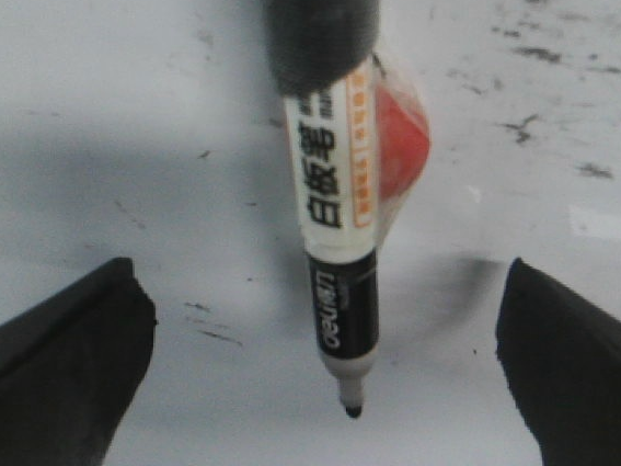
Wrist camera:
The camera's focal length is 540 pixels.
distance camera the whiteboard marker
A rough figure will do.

87 mm

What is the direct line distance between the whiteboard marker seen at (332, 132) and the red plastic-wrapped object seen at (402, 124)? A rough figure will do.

20 mm

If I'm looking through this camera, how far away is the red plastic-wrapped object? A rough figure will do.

102 mm

